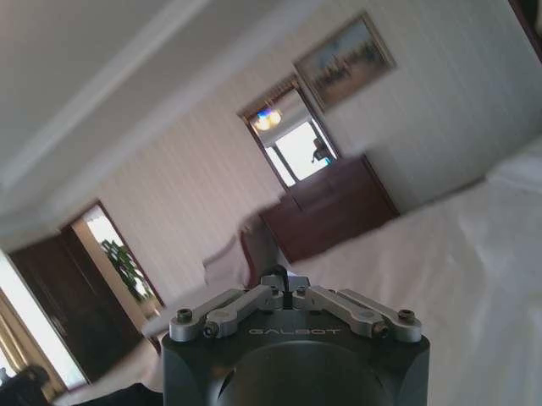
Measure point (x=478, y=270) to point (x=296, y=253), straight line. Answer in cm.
Approx. 246 cm

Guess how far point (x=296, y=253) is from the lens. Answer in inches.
Approx. 127 in

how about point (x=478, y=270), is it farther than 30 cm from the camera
Yes

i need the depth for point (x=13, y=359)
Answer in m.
Approx. 3.98 m

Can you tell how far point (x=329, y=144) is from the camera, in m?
Approx. 3.31 m

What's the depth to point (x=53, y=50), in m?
Approx. 2.22 m

